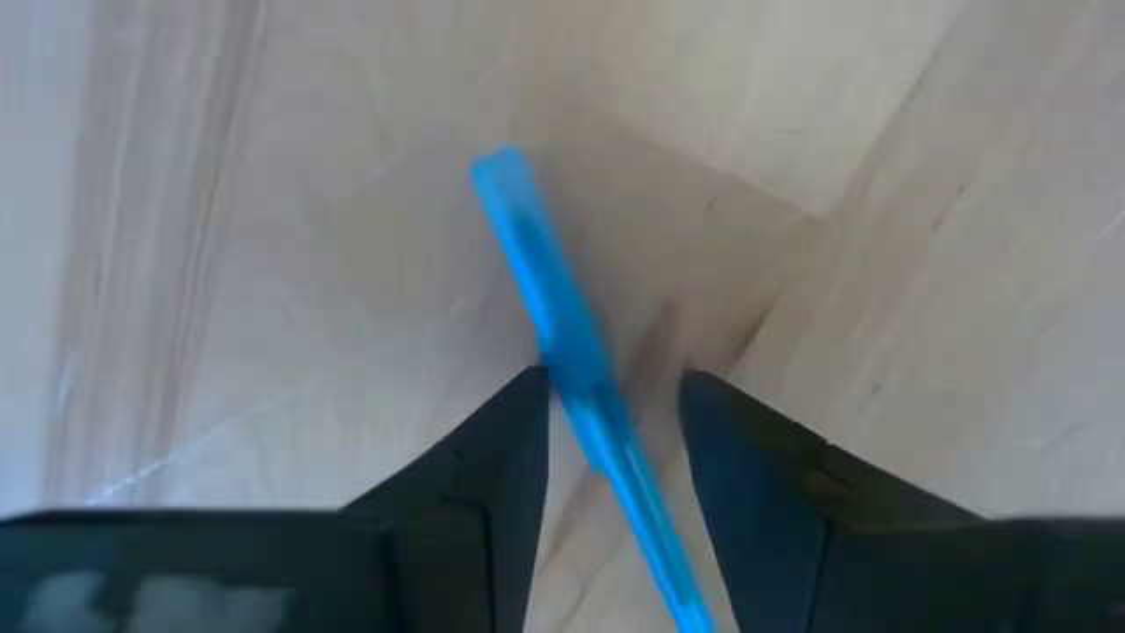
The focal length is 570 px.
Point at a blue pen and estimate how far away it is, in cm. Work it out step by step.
Pixel: (554, 326)
Edges: (563, 408), (617, 386)
Size in the image = √((617 - 563)² + (408 - 386)²) = 58 px
True size ≈ 1.1 cm
Depth = focal length · true size / size in the image = 570 · 1.1 / 58 = 10.8 cm
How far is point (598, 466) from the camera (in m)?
0.114
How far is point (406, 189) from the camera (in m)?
0.095
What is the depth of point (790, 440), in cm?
7.8
